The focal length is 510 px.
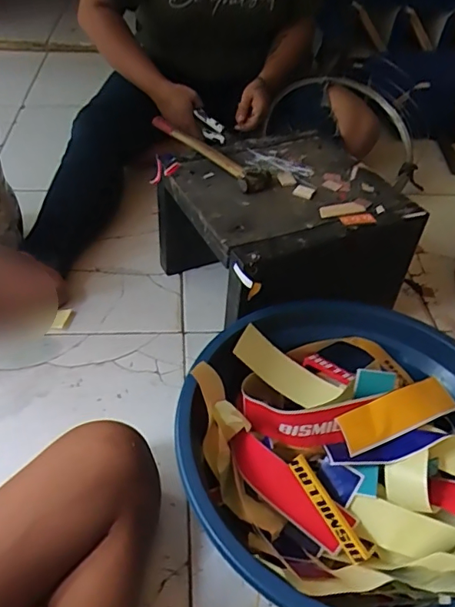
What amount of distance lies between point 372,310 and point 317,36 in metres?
1.050

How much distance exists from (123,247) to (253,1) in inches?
22.02

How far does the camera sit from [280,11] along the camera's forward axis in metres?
1.032

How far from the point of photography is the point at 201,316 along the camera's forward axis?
0.777m

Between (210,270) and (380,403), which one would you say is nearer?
(380,403)

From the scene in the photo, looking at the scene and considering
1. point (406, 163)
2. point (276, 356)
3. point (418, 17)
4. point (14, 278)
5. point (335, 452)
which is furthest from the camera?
point (418, 17)

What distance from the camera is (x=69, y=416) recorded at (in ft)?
2.140

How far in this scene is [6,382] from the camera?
0.683m

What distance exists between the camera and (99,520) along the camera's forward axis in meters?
0.463

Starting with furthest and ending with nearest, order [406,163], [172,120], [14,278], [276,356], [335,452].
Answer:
[406,163] → [172,120] → [14,278] → [276,356] → [335,452]

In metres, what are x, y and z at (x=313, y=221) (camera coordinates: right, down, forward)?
(0.107, -0.102, 0.640)

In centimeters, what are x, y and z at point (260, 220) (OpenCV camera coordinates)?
(4.2, -10.4, 64.1)

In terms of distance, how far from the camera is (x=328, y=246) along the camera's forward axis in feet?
2.004

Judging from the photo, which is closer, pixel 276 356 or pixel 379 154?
pixel 276 356

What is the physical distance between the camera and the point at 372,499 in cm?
52.9

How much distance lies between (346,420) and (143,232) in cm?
56.5

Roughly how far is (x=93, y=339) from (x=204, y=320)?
0.166m

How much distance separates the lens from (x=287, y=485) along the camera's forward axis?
54.3 cm

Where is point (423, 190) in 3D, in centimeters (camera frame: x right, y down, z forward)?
(41.8, -24.0, 110.4)

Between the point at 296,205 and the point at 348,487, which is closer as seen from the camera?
the point at 348,487

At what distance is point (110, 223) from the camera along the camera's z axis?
3.072 feet

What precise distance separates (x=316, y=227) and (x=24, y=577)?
47.6cm

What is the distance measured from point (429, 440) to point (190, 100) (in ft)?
2.354
